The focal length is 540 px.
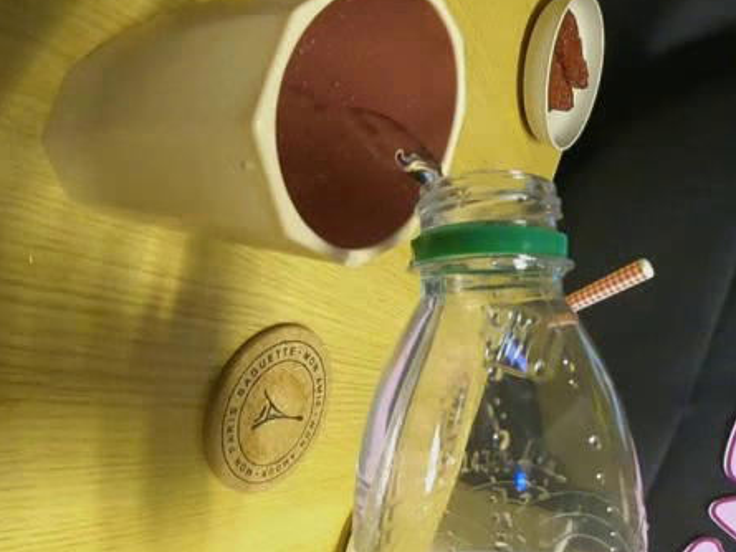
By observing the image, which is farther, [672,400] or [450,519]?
[672,400]

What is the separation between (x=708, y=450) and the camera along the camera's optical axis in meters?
0.511

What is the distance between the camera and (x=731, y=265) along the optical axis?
55.2 centimetres

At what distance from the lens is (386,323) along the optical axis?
0.360 metres

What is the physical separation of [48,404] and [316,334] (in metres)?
0.159

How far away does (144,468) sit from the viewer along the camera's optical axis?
19.9cm

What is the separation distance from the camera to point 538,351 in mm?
90

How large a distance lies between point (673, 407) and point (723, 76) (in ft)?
1.809

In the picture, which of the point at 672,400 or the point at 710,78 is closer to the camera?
the point at 672,400

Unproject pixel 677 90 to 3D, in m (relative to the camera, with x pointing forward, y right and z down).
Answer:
(0.643, 0.402, -0.331)

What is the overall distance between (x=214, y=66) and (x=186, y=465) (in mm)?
196

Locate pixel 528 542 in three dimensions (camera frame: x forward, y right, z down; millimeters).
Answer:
(76, 25, 50)

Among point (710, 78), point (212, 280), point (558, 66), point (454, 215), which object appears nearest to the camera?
point (454, 215)

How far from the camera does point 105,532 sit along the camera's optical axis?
17.9cm

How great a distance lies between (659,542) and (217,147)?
0.685 metres

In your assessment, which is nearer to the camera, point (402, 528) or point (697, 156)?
point (402, 528)

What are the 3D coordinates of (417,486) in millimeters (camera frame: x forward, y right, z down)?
(87, 7, 41)

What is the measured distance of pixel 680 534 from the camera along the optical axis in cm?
50.1

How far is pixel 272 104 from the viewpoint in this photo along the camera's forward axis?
8.3 centimetres

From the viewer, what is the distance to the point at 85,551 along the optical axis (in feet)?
0.552

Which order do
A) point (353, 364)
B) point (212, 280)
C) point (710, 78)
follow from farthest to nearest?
1. point (710, 78)
2. point (353, 364)
3. point (212, 280)

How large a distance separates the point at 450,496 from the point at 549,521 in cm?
1.8
